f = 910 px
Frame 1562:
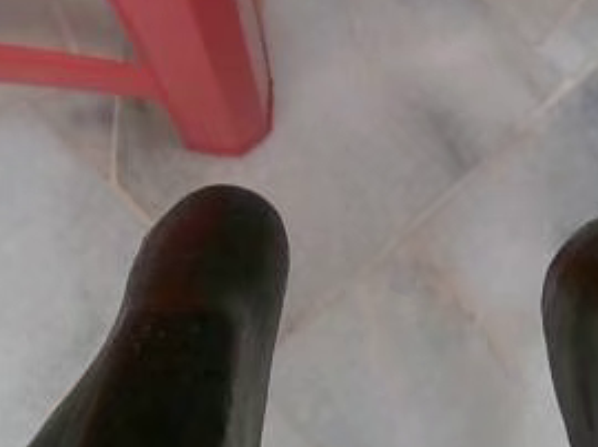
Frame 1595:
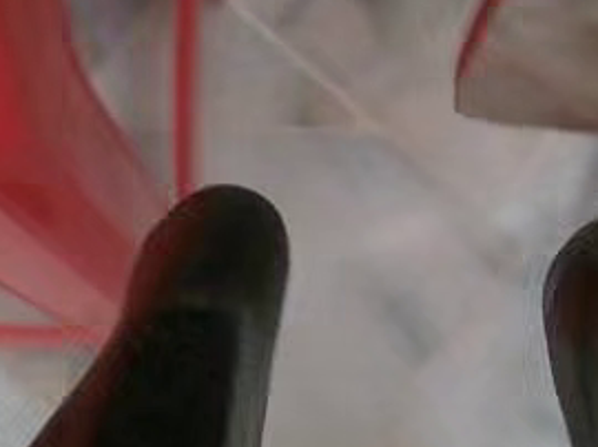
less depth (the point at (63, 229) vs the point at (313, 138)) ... point at (63, 229)
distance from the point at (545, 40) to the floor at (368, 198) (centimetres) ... 32
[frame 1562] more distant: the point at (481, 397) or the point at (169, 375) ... point at (481, 397)
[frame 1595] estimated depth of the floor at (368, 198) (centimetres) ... 69
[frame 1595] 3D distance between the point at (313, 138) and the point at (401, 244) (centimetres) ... 11
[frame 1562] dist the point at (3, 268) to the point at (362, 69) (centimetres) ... 31
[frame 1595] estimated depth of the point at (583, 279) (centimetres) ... 9
